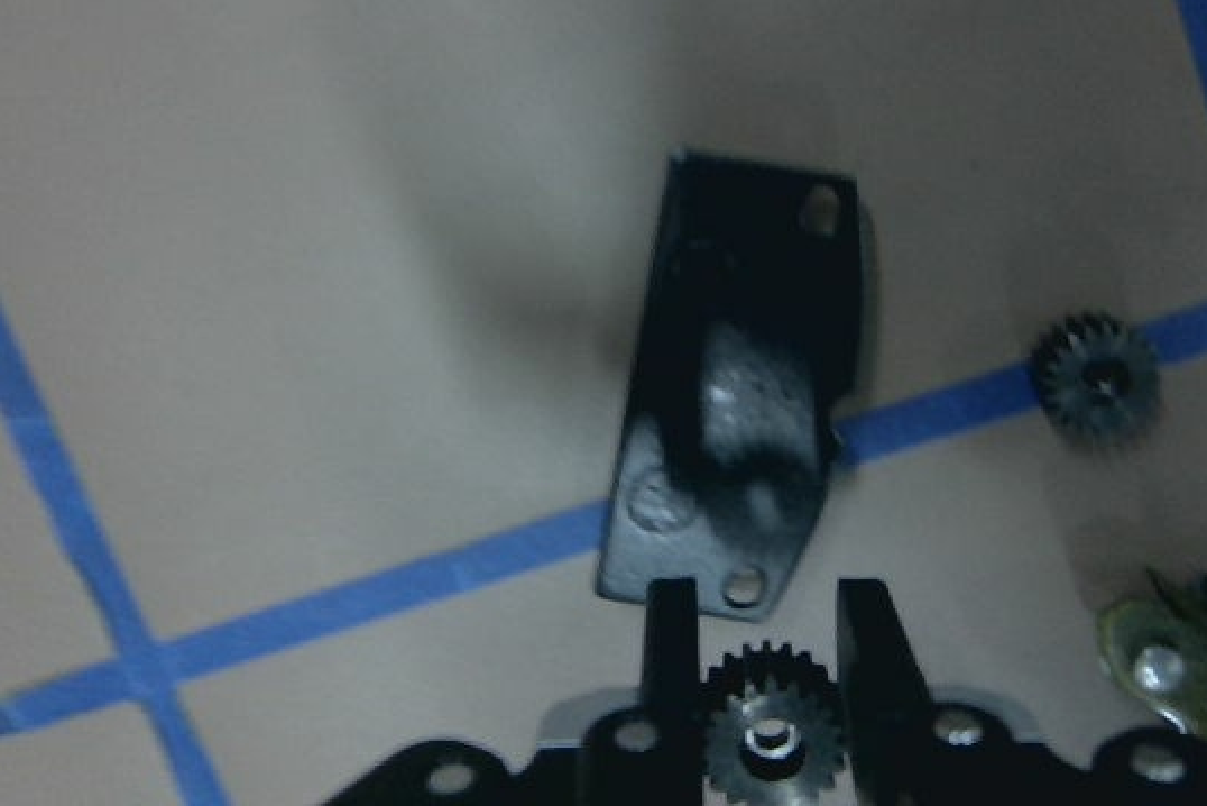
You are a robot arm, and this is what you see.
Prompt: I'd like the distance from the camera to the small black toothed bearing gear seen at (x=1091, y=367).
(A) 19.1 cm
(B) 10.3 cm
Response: A

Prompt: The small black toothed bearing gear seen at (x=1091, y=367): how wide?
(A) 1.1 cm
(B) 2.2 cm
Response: B

